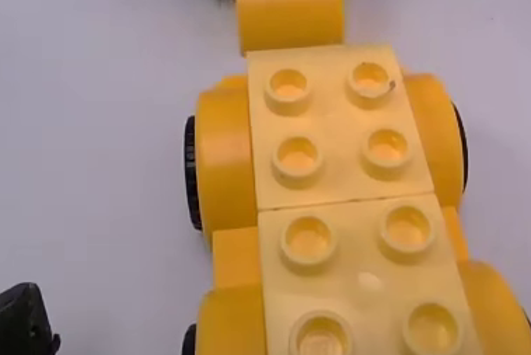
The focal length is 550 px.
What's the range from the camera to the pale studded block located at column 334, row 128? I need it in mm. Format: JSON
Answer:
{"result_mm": 104}
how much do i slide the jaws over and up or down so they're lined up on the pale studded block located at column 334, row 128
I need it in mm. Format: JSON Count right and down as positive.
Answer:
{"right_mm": 3, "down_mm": -24}
